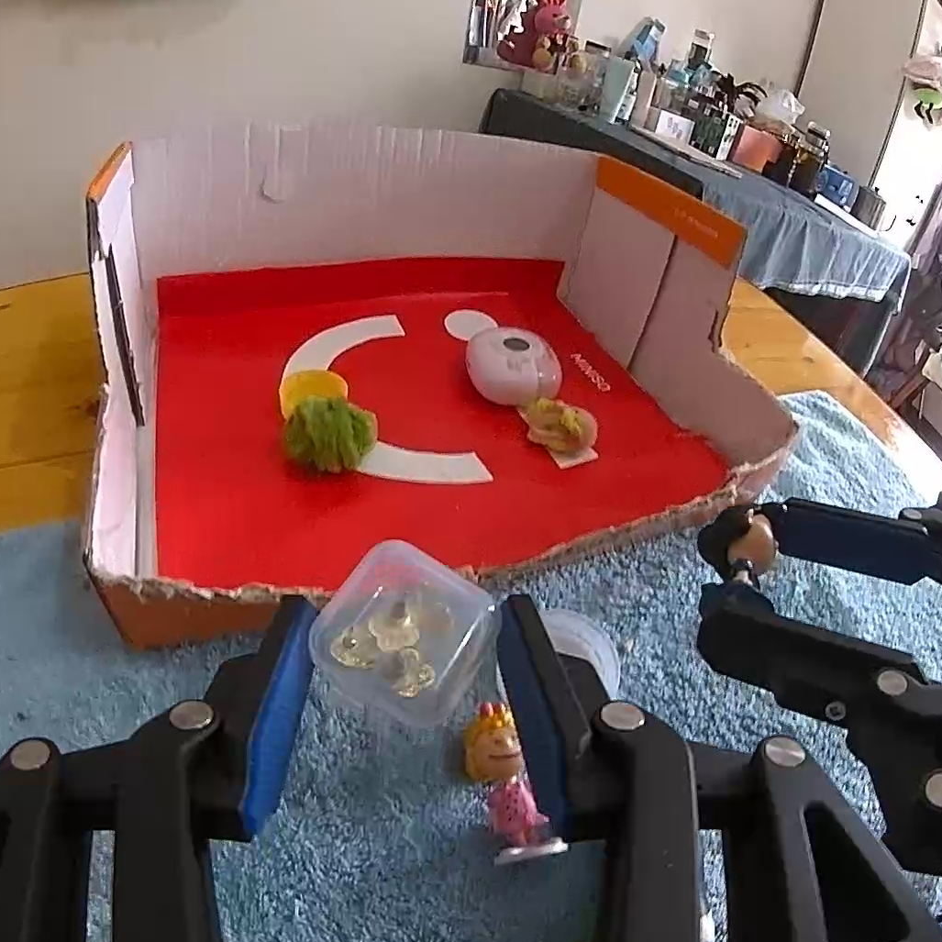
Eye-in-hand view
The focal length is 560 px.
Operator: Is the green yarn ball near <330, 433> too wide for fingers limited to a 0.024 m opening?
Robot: yes
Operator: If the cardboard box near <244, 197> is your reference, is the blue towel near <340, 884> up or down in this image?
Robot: down
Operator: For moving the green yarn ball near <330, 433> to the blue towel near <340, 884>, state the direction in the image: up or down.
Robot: down
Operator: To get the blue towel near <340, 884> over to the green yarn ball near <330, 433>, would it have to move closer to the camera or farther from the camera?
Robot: farther
